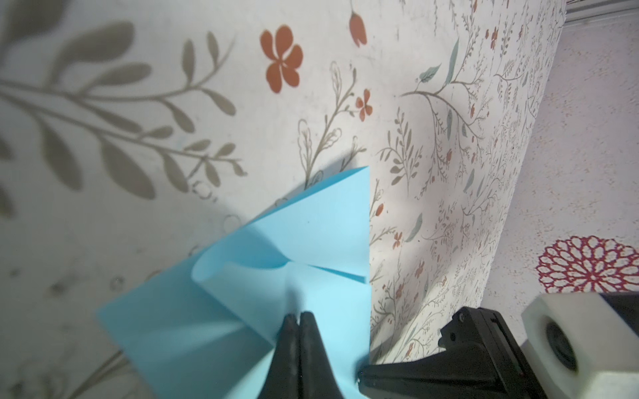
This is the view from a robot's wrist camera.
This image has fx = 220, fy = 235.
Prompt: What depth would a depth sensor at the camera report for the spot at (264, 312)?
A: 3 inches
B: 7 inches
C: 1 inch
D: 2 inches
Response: A: 3 inches

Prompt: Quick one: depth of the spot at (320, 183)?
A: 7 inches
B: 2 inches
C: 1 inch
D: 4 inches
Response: D: 4 inches

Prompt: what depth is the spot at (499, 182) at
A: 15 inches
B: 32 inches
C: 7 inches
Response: A: 15 inches

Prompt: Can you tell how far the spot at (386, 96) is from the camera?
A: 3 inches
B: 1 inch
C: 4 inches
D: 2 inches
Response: C: 4 inches

